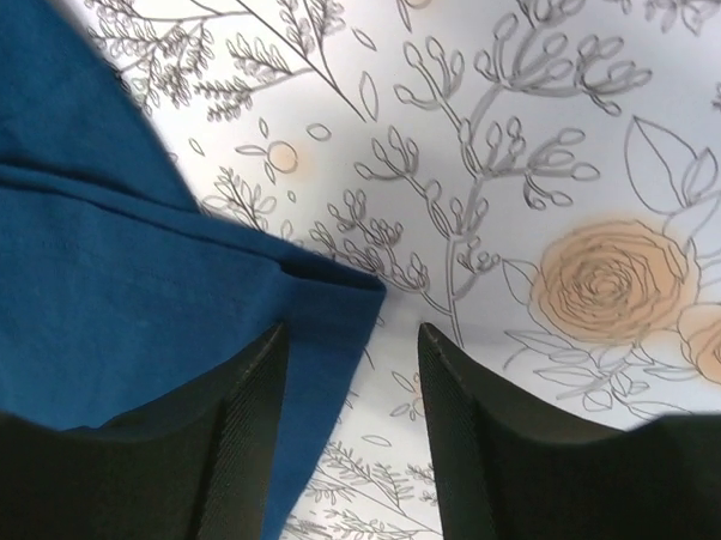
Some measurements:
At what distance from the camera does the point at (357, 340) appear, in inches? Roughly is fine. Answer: 6 in.
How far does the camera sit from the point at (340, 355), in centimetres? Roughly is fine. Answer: Roughly 16 cm.
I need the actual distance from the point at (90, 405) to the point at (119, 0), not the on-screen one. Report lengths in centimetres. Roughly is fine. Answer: I'd say 16 cm.
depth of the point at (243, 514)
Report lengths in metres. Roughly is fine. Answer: Around 0.09 m.
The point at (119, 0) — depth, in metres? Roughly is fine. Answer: It's 0.12 m away.
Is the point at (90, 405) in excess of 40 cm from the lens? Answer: no
